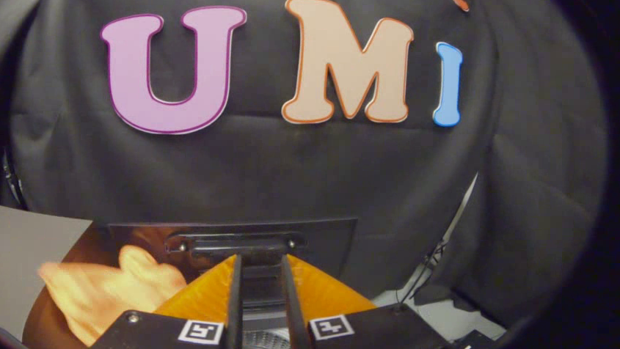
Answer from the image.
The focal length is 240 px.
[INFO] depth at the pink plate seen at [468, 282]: Can't see any pink plate.
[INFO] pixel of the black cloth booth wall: [257, 166]
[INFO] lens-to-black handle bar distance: 27.9cm.
